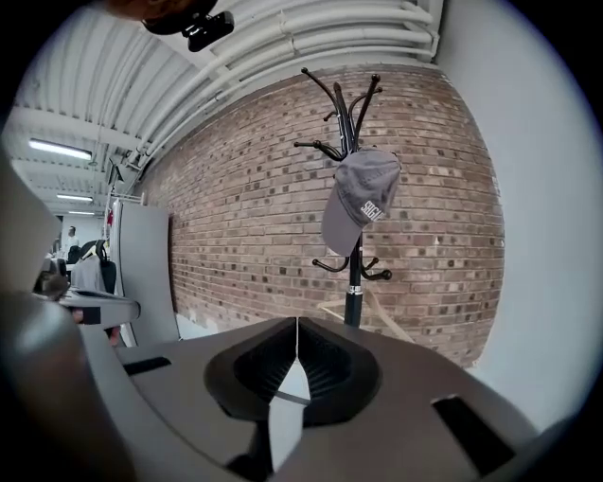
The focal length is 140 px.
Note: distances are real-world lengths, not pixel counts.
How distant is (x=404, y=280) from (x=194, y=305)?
1646 millimetres

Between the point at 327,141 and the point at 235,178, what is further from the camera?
the point at 235,178

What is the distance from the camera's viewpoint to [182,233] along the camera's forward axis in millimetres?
1159

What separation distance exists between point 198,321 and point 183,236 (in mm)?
835

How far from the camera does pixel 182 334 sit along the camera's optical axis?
116.2cm

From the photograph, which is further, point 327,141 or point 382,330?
point 327,141

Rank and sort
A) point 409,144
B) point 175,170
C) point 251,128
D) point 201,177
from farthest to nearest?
point 175,170 → point 201,177 → point 251,128 → point 409,144

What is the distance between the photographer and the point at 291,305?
2.601ft

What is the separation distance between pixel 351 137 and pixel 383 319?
1.932ft

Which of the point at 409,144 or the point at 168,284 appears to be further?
the point at 168,284

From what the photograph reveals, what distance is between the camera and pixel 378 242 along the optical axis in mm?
662

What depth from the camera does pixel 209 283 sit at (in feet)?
3.324

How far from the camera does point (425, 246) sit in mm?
587

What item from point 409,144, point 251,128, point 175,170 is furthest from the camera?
point 175,170

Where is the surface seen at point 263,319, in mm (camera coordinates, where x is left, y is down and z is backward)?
(247, 514, -850)

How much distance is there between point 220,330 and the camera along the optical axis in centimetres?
98.1

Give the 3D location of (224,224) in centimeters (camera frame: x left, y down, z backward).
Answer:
(55.6, -11.9, -96.6)

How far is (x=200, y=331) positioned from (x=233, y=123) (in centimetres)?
197.6

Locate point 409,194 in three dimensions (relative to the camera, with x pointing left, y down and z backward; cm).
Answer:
(-54.7, -23.8, -61.5)

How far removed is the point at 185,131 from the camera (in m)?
1.250

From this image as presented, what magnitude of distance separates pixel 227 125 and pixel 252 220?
1.014 m

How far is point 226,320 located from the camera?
95.4cm

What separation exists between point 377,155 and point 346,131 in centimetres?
22.1
